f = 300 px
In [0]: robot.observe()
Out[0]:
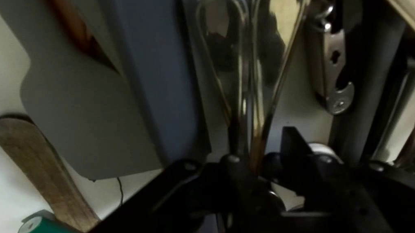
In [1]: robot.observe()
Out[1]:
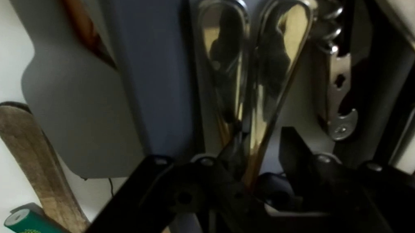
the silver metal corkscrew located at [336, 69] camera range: 0.136 meters
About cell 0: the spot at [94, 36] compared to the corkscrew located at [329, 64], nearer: The spot at [94, 36]
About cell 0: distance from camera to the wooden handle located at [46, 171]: 0.196 meters
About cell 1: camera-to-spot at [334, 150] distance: 0.193 meters
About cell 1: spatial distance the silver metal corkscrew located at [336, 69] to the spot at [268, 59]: 0.031 meters
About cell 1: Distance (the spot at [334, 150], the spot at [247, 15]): 0.115 meters
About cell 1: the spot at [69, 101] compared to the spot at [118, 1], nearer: The spot at [118, 1]
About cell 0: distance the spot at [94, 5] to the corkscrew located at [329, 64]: 0.109 meters
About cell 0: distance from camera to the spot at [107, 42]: 0.127 meters
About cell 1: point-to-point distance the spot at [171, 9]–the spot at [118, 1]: 0.033 meters
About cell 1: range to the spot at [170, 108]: 0.131 meters
